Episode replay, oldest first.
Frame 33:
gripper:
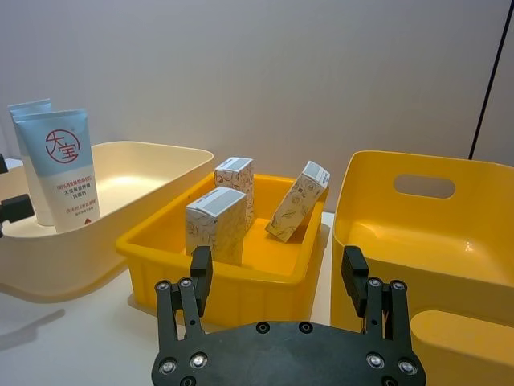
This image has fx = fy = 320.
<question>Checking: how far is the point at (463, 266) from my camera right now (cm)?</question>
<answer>39.6 cm</answer>
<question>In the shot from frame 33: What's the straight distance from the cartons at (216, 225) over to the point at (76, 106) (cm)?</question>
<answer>54.5 cm</answer>
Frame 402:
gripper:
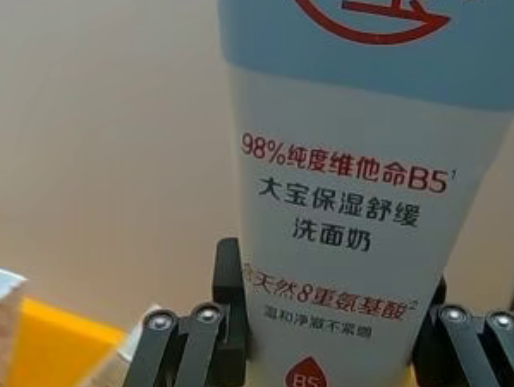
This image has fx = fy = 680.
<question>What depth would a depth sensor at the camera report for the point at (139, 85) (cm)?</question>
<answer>46.3 cm</answer>
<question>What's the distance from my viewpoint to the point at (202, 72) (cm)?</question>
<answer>45.0 cm</answer>
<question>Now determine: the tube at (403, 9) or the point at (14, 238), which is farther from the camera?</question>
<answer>the point at (14, 238)</answer>
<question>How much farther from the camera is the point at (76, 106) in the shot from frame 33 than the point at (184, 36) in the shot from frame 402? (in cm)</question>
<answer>20.7 cm</answer>
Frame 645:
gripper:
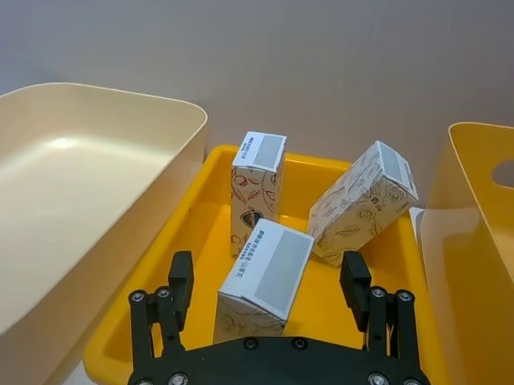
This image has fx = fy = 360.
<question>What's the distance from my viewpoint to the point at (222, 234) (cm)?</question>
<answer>35.0 cm</answer>
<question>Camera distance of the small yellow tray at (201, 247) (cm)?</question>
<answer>32.3 cm</answer>
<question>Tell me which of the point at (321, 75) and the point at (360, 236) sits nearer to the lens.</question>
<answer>the point at (360, 236)</answer>
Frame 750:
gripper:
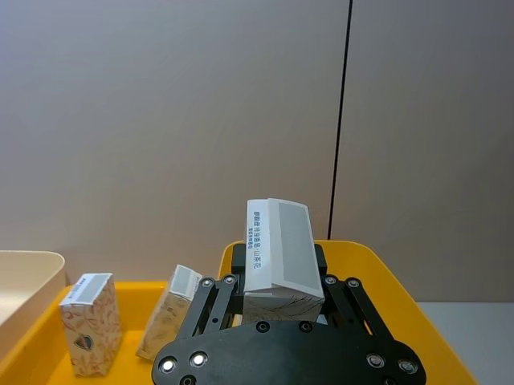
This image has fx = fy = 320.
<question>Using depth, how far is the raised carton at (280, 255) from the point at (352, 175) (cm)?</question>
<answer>32.7 cm</answer>
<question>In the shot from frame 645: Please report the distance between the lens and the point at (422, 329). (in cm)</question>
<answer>20.1 cm</answer>
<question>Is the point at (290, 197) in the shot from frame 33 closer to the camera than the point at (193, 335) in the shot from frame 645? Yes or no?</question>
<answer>no</answer>
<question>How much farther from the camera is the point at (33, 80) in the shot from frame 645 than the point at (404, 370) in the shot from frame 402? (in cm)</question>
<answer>31.5 cm</answer>
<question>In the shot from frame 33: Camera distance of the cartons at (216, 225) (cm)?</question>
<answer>28.5 cm</answer>
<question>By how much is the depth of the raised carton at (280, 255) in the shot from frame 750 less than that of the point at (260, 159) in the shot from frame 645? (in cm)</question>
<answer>12.6 cm</answer>
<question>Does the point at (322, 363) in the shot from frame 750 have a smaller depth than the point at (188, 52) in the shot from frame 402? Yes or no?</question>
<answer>yes</answer>
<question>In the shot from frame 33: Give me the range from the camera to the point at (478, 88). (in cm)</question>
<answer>40.2 cm</answer>
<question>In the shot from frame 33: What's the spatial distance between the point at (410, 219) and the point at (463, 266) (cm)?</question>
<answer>9.1 cm</answer>
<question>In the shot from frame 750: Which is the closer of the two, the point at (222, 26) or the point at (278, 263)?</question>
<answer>the point at (278, 263)</answer>
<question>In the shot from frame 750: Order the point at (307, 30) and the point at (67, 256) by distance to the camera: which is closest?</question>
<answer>the point at (307, 30)</answer>
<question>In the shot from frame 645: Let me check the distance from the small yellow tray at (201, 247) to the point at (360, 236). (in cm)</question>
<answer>13.9 cm</answer>
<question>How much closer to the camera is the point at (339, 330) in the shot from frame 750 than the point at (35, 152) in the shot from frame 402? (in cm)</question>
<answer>37.9 cm</answer>
